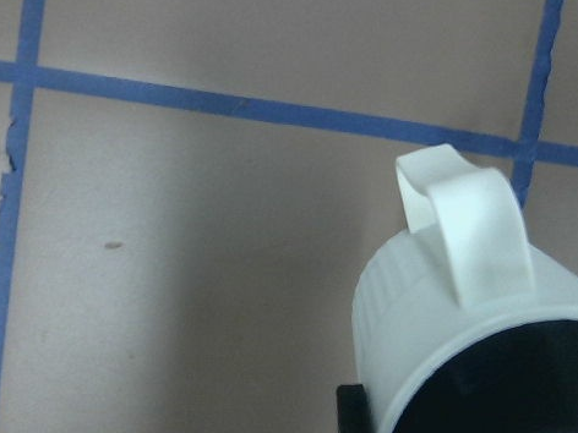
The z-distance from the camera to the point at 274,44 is 11 inches.
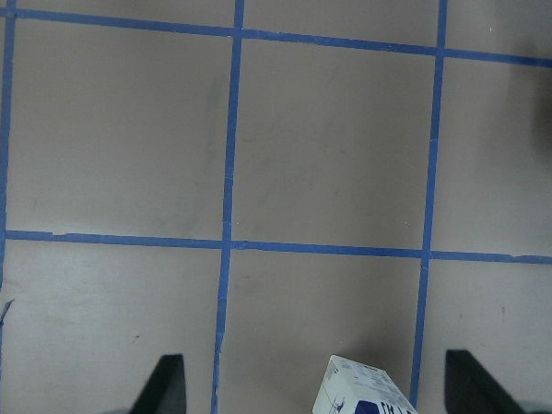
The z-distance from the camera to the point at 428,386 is 21 inches.
